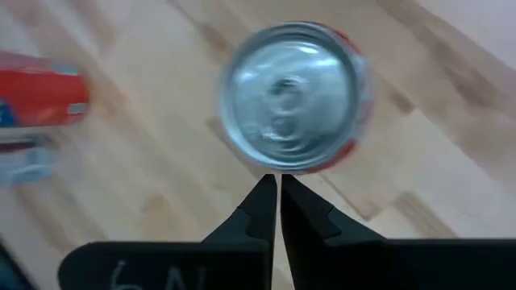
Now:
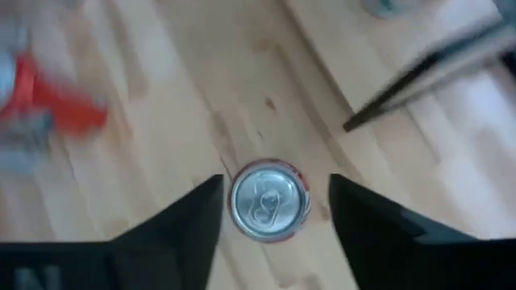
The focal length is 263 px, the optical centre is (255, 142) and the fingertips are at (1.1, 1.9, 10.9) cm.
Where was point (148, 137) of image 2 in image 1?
[139, 92]
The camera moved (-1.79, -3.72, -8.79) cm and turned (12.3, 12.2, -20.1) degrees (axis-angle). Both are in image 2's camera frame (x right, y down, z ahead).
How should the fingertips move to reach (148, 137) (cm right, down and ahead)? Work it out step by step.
Same point in image 1: (139, 92)
Lens distortion: small
Without the rotation = (139, 92) rotated by (-12.3, -12.2, 20.1) degrees = (89, 96)
Disparity in x = 89 − 148 = -59 px
Pixels from centre = 89 − 255 = -166 px
Depth = (focal length × move right − pixels from centre × move ahead) / disparity = (263 × (-1.79) − (-166) × (-8.79)) / (-59) = (-470.77 − 1459.14) / (-59) = -1929.91 / (-59) = 32.7 cm
Right of the camera = (x − centre x) × depth / focal length = (148 − 255) × 32.7 / 263 = -13.3 cm
Down from the camera = (y − centre y) × depth / focal length = (137 − 142) × 32.7 / 263 = -0.6 cm
From the fingertips = (right, down, depth) − fingertips = (-13.3, -0.6, 32.7) − (1.1, 1.9, 10.9) = (-14.4, -2.5, 21.8) cm
Between the fingers? no
